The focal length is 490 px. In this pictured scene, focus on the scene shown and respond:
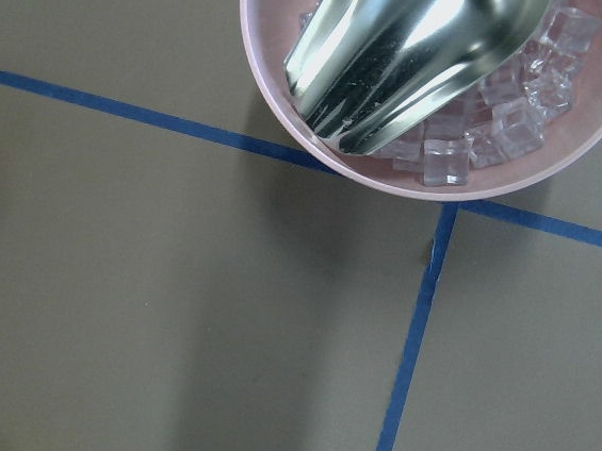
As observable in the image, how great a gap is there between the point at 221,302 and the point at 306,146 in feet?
0.474

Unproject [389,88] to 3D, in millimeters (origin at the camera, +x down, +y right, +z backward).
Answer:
(-74, 48, -263)

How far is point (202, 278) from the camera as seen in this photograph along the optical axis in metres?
0.338

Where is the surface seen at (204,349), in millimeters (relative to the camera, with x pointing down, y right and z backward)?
(84, -65, -336)

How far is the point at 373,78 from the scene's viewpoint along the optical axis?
0.869 ft

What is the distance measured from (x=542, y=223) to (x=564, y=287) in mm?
43

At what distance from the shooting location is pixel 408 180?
0.278 meters

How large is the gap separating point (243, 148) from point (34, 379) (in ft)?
0.704

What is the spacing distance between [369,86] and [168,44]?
6.33 inches

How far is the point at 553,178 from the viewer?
0.316 meters

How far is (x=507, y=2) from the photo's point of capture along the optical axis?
24.0 cm

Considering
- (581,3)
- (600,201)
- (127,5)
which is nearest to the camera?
(581,3)

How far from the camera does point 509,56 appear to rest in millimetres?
236

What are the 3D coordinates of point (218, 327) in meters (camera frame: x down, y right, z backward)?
(0.068, -0.055, -0.336)

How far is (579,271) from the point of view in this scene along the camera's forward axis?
1.027 ft

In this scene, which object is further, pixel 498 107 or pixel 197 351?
pixel 197 351

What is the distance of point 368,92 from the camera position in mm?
268

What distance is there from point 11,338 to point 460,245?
31.4 centimetres

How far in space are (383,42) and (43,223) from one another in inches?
10.26

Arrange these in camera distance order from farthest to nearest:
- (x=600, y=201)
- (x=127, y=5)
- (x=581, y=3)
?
(x=127, y=5), (x=600, y=201), (x=581, y=3)

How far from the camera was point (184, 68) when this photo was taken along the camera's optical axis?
34.4 centimetres

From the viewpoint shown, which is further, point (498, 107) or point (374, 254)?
point (374, 254)
